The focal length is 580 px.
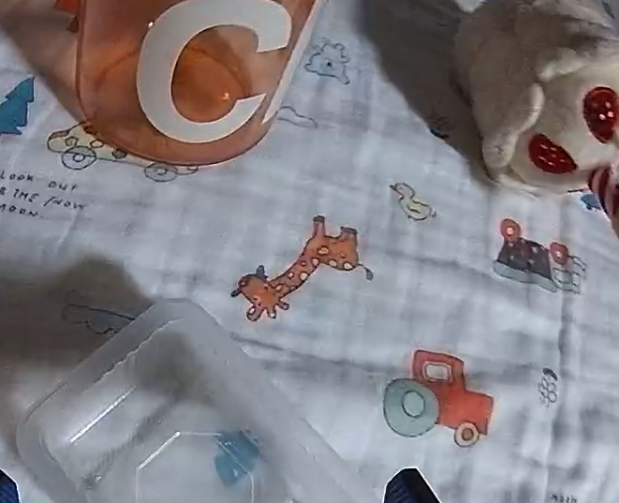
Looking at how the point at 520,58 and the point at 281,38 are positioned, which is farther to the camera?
the point at 520,58

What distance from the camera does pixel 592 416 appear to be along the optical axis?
0.712ft

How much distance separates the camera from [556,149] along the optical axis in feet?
0.699

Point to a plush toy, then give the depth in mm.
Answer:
[555,94], 201 mm

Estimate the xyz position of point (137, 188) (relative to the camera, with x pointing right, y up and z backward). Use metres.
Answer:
(-0.056, 0.022, -0.185)

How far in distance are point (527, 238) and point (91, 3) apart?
0.195m

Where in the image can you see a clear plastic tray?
[190,487]

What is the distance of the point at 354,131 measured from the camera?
0.231m

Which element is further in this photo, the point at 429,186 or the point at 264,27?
the point at 429,186

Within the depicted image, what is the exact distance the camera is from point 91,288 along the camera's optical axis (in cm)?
16.5

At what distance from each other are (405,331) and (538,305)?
0.233 ft

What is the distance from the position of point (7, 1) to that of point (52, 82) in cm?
5.5

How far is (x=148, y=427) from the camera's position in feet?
0.501

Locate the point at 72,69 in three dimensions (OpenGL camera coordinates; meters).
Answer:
(-0.086, 0.071, -0.198)

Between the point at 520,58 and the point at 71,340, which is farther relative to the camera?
the point at 520,58

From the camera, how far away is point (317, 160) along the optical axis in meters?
0.217

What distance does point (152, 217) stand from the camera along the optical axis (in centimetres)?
18.2

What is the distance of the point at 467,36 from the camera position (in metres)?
0.244

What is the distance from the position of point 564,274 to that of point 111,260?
191 millimetres
